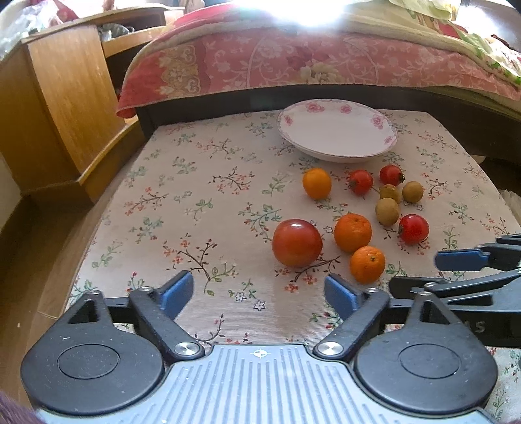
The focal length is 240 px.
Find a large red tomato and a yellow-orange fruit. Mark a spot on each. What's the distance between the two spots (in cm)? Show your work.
Large red tomato: at (297, 242), depth ≈ 19.2 cm
Yellow-orange fruit: at (316, 183), depth ≈ 25.2 cm
Offset in the image plane ≈ 6.5 cm
Depth offset = 25.2 − 19.2 = 6.0 cm
Straight-line distance = √(offset in the image plane² + depth offset²) = √(6.5² + 6.0²) = 8.8 cm
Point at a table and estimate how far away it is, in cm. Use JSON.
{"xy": [195, 196], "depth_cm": 28.9}
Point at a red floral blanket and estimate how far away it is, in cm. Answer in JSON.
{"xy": [293, 62], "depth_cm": 36.8}
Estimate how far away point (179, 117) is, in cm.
43.3
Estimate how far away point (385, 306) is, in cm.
8.2
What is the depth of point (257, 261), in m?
0.22
